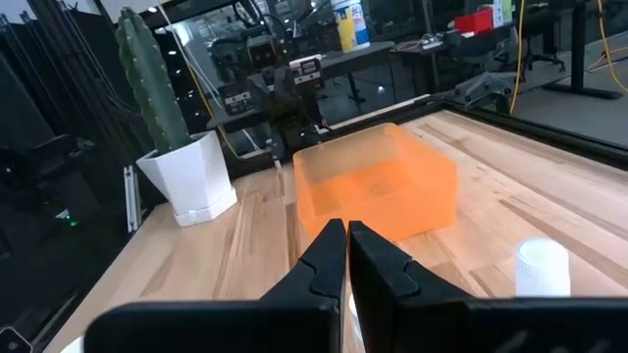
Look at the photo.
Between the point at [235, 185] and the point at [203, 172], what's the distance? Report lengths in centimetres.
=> 16 cm or so.
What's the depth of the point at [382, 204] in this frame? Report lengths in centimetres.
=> It's about 34 cm away.
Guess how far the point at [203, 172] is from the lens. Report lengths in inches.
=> I'd estimate 22 in.
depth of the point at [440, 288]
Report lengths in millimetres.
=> Roughly 61 mm.
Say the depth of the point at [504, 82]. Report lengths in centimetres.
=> The depth is 285 cm.
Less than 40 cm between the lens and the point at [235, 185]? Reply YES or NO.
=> NO
